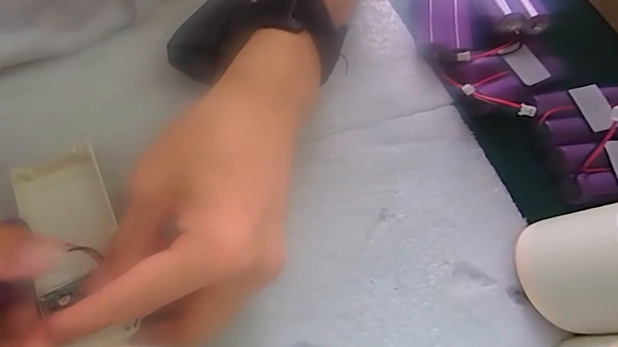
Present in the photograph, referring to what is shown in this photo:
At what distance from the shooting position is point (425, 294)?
223mm

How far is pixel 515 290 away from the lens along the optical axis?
0.763 ft

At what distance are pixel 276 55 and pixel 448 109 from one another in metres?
0.131

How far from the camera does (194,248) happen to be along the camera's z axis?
146 millimetres

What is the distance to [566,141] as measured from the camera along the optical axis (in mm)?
264

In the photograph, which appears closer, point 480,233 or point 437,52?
point 480,233

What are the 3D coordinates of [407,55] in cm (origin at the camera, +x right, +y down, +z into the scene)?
(6.6, -8.1, 27.6)

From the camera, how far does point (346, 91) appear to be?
25.7cm

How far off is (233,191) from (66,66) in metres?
0.159

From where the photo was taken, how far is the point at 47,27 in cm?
21.2

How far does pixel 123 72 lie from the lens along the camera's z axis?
0.237 m

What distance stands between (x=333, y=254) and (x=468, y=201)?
0.286 ft

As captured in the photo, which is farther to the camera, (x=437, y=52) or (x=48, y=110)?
(x=437, y=52)

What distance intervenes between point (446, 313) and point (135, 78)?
0.222 metres

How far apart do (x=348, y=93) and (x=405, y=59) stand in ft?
0.166

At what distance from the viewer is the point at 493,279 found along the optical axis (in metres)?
0.233

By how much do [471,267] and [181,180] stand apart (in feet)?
0.538

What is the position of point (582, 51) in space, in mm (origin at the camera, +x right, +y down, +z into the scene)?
(218, -100, 344)

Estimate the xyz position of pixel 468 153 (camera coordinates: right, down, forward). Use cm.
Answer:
(9.7, -1.4, 26.0)

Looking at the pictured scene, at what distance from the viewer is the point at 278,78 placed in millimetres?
191

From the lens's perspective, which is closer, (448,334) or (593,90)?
(448,334)
